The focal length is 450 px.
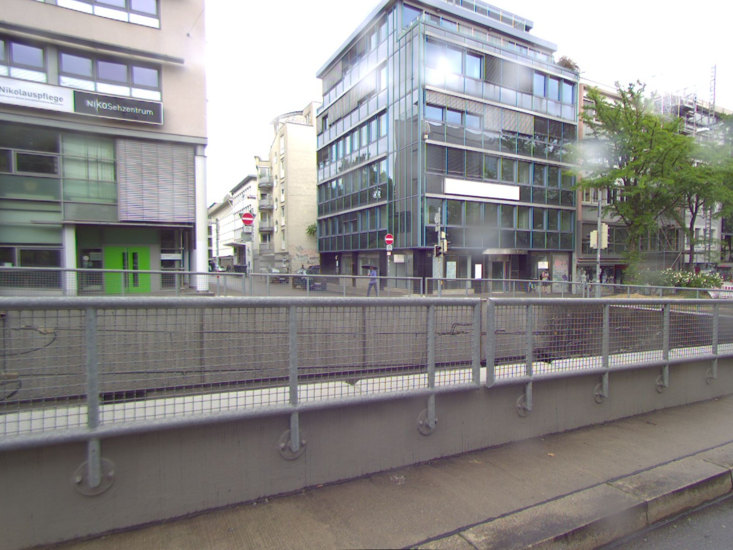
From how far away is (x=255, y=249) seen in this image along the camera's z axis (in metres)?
73.1

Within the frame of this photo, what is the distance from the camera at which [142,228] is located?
21.9 metres

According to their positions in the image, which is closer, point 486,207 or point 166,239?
point 166,239

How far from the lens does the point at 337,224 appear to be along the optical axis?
3911 cm

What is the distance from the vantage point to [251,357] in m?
10.6

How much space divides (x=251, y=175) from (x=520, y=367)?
6493 centimetres

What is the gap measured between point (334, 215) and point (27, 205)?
2283cm

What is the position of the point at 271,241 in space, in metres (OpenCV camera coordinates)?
(-12.20, -4.20, 59.48)

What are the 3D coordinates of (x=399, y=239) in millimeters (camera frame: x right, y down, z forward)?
(1984, -1966, 26417)

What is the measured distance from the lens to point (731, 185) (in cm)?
3031

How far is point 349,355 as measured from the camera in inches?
464

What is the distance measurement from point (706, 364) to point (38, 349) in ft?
35.2

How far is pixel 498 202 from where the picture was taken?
98.8 feet

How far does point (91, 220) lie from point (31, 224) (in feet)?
6.85

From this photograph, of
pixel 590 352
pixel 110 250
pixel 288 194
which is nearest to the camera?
pixel 590 352

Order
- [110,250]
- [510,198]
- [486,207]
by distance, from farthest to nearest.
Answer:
[486,207] → [510,198] → [110,250]

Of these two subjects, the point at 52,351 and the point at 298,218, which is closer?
the point at 52,351

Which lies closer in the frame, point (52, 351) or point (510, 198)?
point (52, 351)

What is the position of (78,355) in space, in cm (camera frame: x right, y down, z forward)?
(-558, 151, 914)

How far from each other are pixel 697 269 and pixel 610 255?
6.40 m

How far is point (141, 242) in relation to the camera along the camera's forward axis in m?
21.9

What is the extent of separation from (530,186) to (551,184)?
6.73 feet

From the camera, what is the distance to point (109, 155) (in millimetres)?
20250
